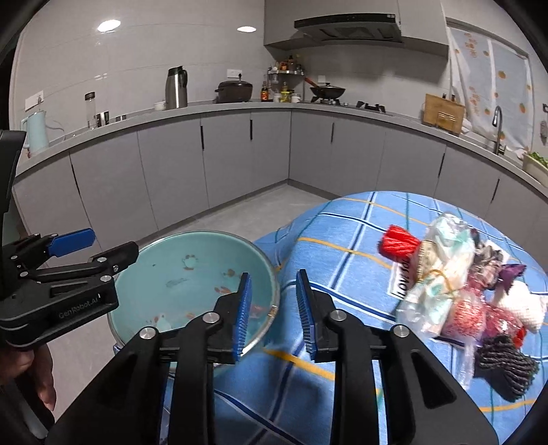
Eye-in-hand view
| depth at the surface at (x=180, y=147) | 108 cm |
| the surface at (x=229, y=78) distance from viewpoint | 161 cm |
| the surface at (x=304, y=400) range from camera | 12 cm |
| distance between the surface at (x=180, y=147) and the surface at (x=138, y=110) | 66 cm |
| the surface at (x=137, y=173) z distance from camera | 95 cm |
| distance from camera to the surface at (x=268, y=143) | 158 cm |
